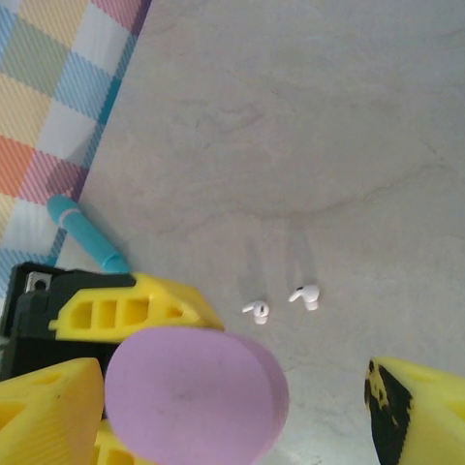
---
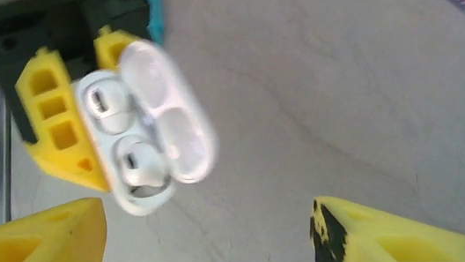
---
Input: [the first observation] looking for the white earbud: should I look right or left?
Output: right
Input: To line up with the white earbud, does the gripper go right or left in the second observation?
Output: left
